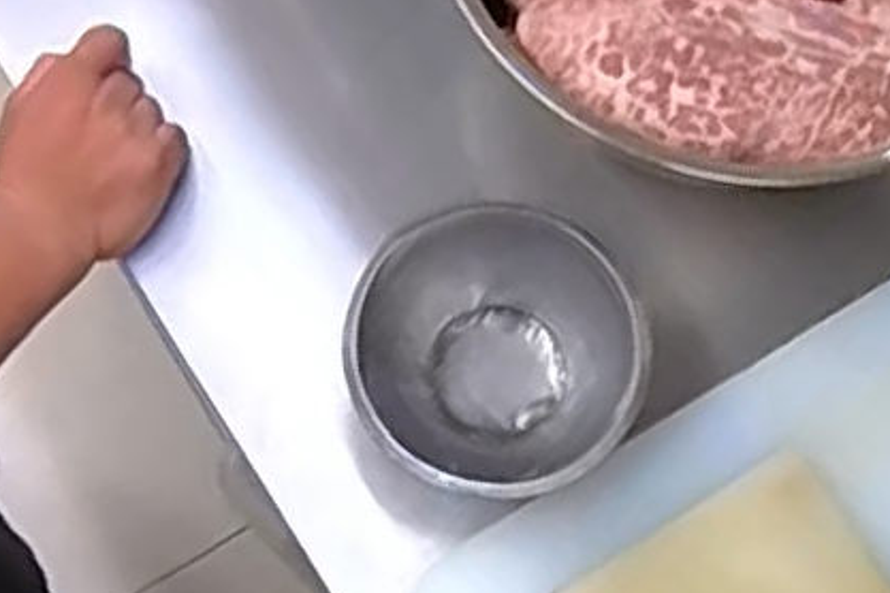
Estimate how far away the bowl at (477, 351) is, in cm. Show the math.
Edges: (340, 347), (652, 347)
True size ≈ 16.4 cm
Size in the image = 652 - 340 = 312 px
Focal length ≈ 1270 px
Depth = focal length × true size / size in the image = 1270 × 16.4 / 312 = 66.8 cm
